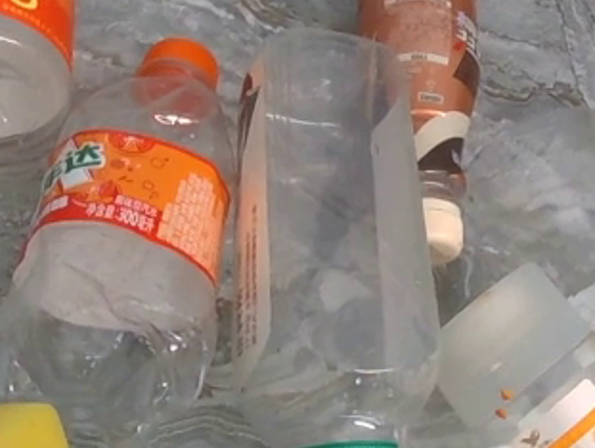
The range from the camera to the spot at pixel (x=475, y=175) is 36 cm.
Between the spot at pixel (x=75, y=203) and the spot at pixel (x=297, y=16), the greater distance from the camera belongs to the spot at pixel (x=297, y=16).
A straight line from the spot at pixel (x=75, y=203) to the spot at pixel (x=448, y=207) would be 14 cm long.
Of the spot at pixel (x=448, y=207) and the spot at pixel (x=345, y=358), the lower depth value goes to the spot at pixel (x=345, y=358).
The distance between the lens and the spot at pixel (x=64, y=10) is 27 cm.
